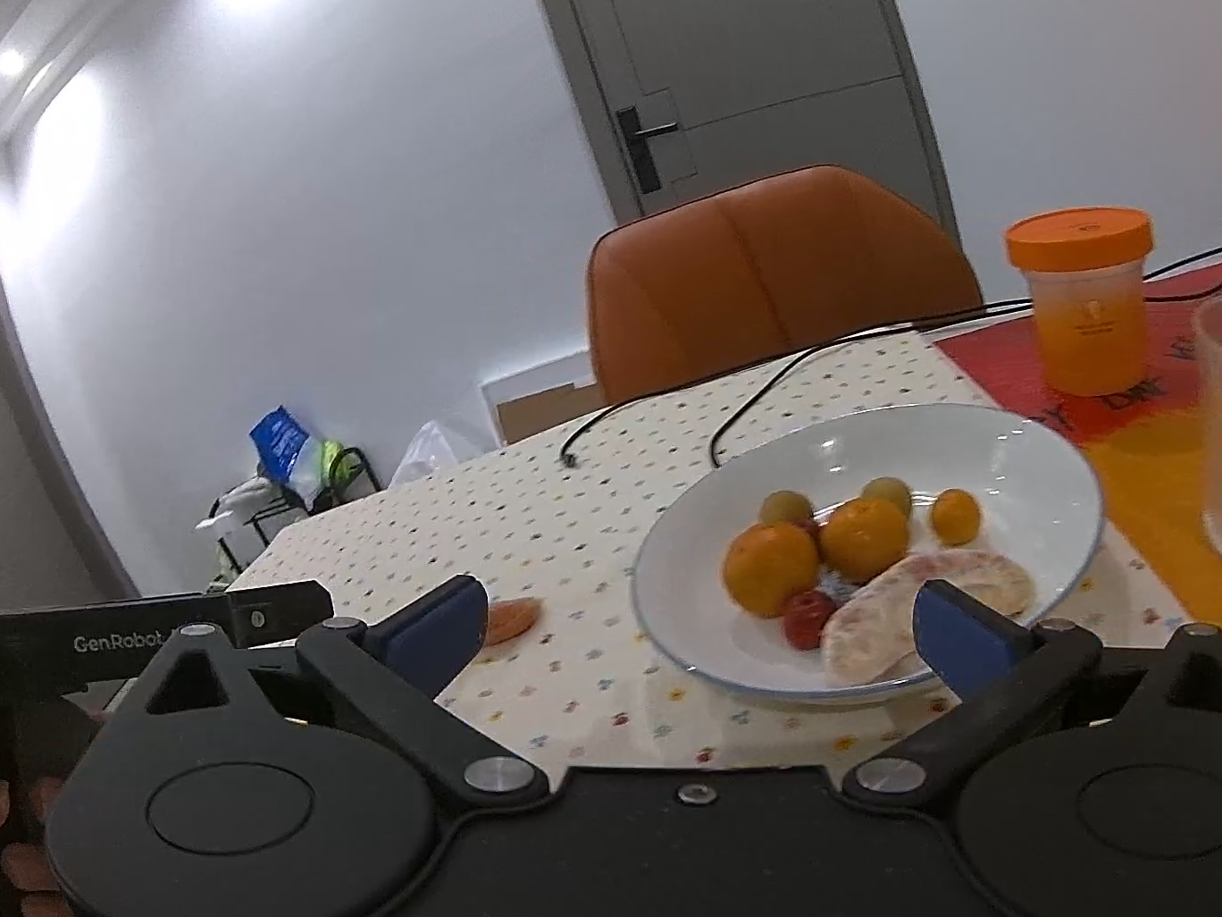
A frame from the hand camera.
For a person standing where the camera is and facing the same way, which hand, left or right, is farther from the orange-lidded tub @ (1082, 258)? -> left
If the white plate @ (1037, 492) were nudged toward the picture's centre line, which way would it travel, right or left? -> left
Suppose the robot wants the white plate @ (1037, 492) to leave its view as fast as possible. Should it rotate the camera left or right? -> left
